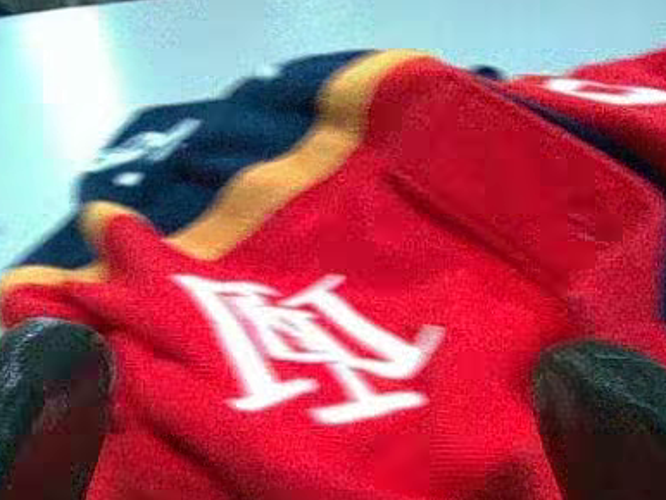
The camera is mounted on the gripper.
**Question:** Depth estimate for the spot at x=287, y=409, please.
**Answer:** 157 mm

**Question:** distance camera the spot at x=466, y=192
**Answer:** 222 mm

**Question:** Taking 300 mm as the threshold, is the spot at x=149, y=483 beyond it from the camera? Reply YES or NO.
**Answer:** NO

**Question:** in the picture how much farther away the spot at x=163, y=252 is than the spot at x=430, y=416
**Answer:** 51 mm

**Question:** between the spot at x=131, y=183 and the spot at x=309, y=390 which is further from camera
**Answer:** the spot at x=131, y=183

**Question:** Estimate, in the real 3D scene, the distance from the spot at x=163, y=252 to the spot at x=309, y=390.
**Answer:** 73 mm

